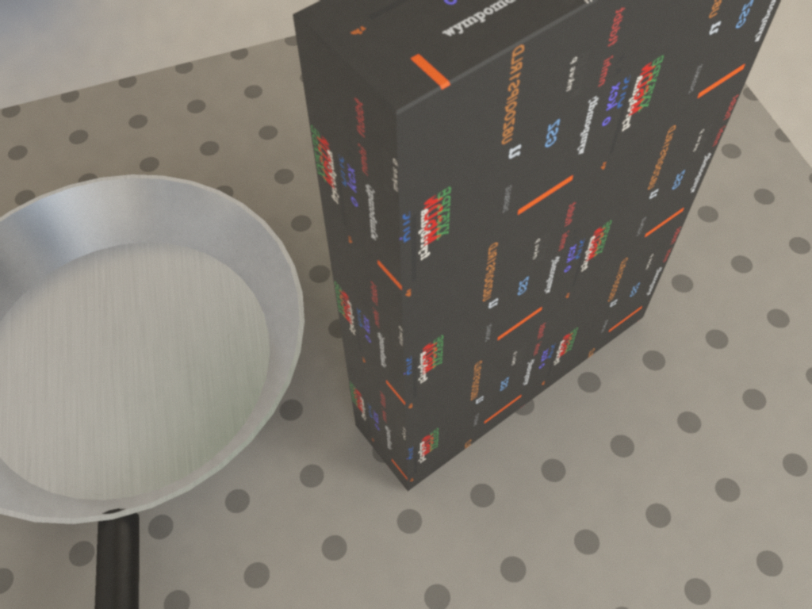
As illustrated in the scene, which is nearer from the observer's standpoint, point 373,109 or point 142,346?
point 373,109

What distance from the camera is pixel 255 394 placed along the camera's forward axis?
54.7 cm

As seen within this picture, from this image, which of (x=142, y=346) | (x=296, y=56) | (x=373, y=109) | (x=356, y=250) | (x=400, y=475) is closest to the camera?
(x=373, y=109)

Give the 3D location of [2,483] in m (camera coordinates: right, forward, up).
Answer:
(-0.233, 0.502, -0.103)

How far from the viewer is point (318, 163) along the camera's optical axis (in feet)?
1.068

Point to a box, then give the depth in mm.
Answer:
(504, 189), 321 mm

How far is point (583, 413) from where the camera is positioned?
0.542 meters

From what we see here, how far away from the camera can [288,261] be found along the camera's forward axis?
0.550 meters

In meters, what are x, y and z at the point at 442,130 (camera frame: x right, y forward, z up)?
(0.011, 0.267, 0.053)

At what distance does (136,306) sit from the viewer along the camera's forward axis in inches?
22.92

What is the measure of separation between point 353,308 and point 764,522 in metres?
0.285

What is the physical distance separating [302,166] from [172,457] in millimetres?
240

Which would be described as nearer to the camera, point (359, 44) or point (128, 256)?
point (359, 44)

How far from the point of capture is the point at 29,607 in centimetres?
48.5

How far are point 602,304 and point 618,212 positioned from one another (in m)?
0.099

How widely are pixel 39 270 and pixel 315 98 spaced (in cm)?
37.5

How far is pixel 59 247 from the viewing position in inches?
23.42

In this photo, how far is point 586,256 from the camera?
16.76 inches
